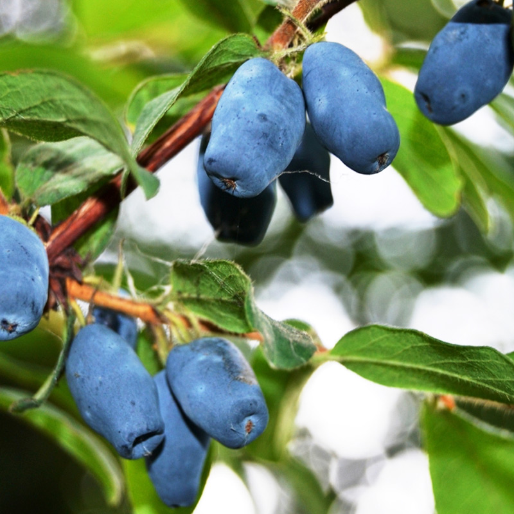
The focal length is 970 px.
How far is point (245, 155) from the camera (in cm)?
11.5
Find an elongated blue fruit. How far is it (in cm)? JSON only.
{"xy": [255, 129], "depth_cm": 11.6}
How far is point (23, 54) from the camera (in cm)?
18.5
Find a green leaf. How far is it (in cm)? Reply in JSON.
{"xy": [236, 308], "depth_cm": 13.5}
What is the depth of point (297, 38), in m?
0.133
